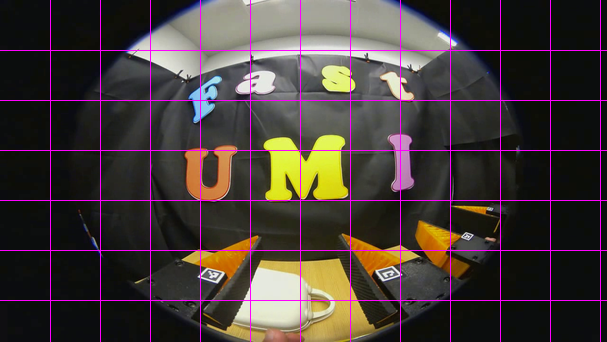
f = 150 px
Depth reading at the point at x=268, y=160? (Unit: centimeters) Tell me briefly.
About 59.4 cm.
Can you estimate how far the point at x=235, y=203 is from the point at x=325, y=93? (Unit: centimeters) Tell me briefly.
About 69.7 cm.
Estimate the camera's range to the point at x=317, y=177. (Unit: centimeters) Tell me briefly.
59.1 cm.
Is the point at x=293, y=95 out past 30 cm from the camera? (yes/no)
Yes.
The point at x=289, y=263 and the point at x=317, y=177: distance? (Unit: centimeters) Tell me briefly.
46.1 cm or so.
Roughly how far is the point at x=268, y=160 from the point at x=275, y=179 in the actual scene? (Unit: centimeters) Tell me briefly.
It's about 9.1 cm.
